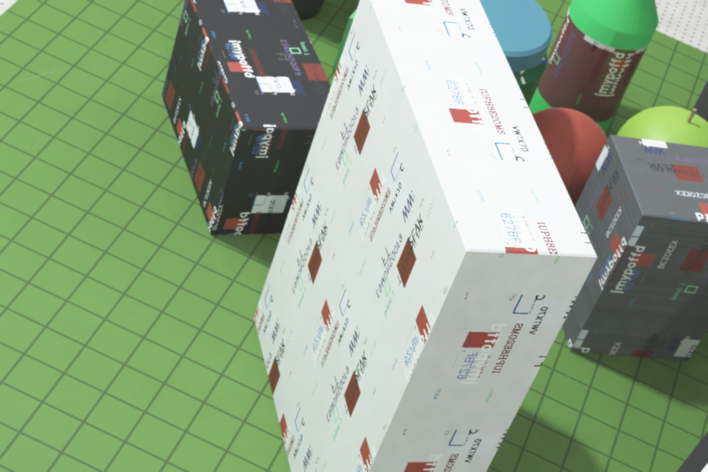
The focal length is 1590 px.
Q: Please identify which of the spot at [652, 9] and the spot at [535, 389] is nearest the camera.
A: The spot at [535, 389]
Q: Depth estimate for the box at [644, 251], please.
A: About 85.4 cm
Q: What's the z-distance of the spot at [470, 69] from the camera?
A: About 68.5 cm
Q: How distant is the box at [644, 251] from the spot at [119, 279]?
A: About 28.1 cm
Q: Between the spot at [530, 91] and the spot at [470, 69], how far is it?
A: About 22.8 cm
